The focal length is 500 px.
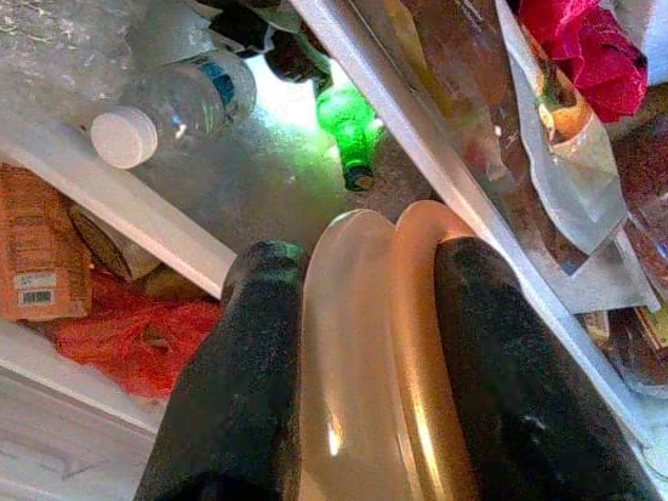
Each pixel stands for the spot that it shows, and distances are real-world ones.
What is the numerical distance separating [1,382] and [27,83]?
35.3 cm

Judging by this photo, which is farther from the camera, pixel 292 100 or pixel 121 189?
pixel 292 100

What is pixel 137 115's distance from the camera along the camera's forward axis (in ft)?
0.821

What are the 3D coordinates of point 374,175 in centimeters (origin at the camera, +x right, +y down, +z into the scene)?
(4.2, -8.0, 51.6)

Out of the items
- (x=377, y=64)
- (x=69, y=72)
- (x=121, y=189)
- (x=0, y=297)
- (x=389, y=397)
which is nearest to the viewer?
(x=389, y=397)

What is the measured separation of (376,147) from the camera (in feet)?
1.726

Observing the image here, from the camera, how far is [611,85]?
195 millimetres

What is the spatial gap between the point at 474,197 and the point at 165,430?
208 mm

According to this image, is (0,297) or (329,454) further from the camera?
(0,297)

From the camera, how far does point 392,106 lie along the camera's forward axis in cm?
19.4

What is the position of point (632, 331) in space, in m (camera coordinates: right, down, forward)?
(0.236, 0.064, 0.388)

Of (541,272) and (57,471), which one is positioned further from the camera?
(57,471)

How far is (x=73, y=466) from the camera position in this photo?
549 mm

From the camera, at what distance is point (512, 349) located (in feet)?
0.211

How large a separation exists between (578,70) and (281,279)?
16.9 cm

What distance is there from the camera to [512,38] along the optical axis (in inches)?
6.37

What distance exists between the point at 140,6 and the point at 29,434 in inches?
19.39

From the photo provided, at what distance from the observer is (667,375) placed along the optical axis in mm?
375

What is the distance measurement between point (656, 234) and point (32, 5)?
281 millimetres

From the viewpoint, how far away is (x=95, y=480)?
1.925 feet

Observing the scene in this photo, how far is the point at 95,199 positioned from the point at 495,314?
0.238m

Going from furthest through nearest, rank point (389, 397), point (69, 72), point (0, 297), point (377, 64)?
1. point (0, 297)
2. point (377, 64)
3. point (69, 72)
4. point (389, 397)

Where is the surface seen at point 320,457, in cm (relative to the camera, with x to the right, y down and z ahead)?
(-0.2, 3.0, 7.3)
